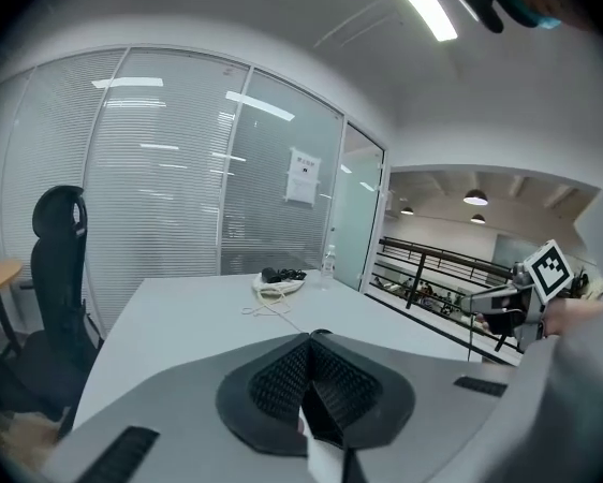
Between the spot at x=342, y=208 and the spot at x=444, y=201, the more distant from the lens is the spot at x=444, y=201.
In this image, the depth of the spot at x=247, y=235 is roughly 1.30 metres.
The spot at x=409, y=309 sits 1.95 metres from the camera.
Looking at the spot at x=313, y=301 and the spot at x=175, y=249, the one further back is the spot at x=175, y=249.
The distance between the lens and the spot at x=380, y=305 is 0.66 metres.
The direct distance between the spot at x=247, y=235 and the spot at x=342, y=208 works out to 1.22 metres.
